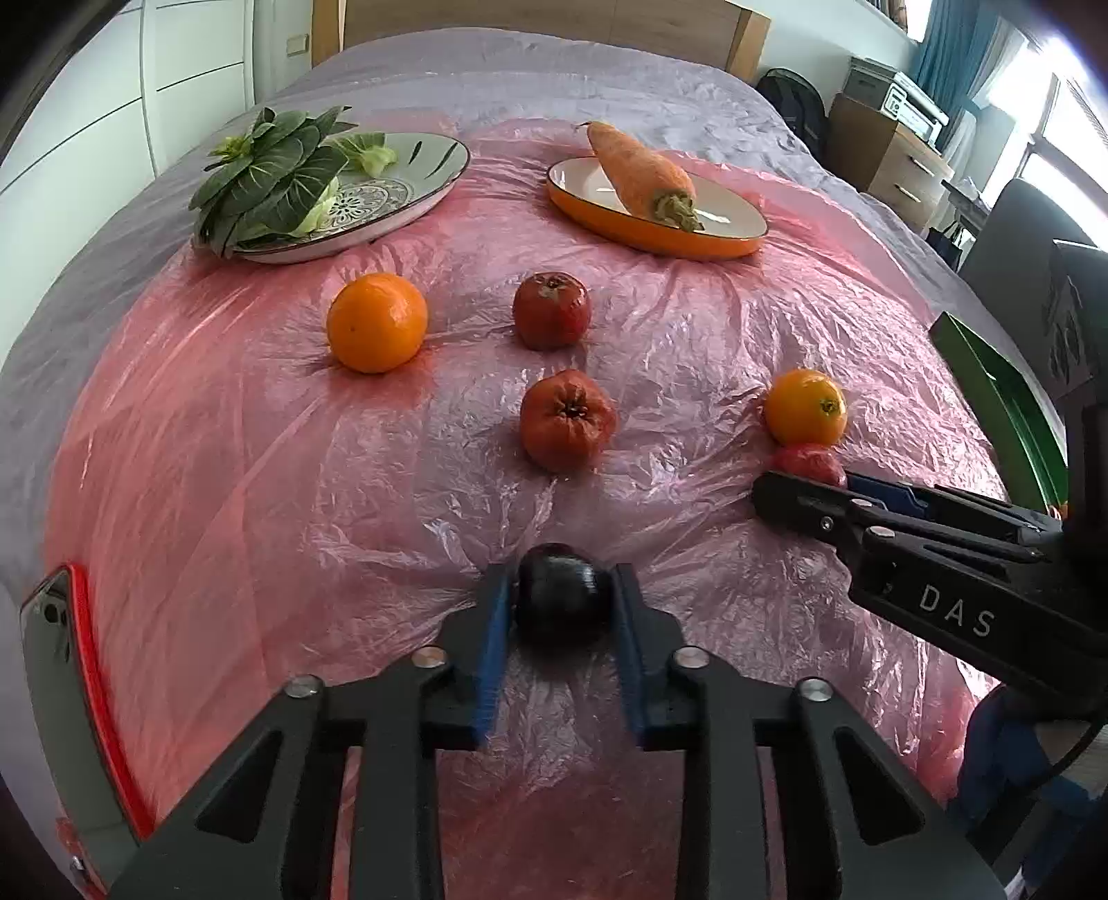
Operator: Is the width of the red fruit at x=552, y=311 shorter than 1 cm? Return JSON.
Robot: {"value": false}
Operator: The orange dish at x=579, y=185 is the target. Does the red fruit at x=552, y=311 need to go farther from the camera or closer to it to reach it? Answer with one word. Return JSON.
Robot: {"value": "farther"}
